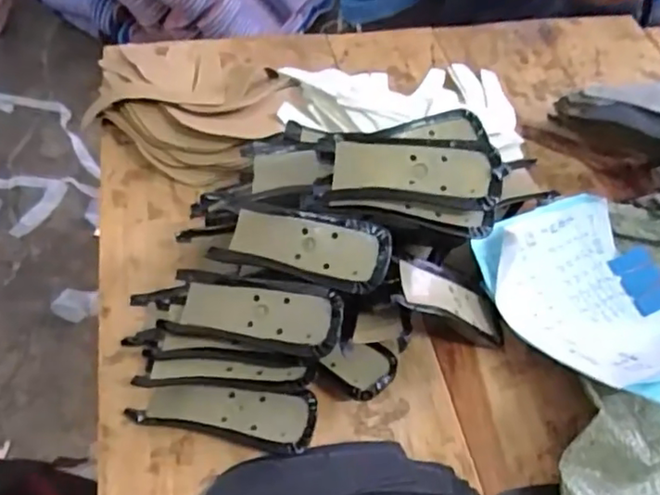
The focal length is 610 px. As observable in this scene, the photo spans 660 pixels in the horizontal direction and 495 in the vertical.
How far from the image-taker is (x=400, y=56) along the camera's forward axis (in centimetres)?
66.0

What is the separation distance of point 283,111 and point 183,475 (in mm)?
305

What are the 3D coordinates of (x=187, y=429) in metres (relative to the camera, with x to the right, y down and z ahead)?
(-0.091, 0.117, 0.391)

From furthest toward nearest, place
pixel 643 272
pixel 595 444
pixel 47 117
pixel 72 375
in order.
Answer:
pixel 47 117
pixel 72 375
pixel 643 272
pixel 595 444

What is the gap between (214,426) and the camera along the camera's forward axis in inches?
15.17

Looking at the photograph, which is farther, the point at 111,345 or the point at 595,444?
the point at 111,345

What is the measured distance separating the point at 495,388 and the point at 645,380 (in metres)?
0.097

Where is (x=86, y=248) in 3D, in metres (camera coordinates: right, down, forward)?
(-0.538, 0.003, 1.346)

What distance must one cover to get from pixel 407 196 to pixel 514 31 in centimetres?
40.5

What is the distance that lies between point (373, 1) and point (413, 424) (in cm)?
77.2

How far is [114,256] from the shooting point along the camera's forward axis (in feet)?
1.536

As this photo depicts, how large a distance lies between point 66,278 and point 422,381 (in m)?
1.065

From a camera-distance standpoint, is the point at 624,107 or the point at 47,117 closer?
the point at 624,107

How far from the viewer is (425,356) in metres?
0.444

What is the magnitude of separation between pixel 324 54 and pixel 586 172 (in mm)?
286

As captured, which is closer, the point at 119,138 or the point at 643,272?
the point at 643,272

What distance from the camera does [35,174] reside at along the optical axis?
56.02 inches

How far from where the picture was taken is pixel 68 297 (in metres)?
1.242

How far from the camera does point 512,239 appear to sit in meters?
0.440

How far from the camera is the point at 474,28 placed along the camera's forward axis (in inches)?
28.08

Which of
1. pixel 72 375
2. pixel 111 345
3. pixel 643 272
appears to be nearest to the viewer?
pixel 111 345

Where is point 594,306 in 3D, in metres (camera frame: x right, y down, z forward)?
(0.202, 0.045, 0.472)

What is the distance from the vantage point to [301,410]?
39.4 cm
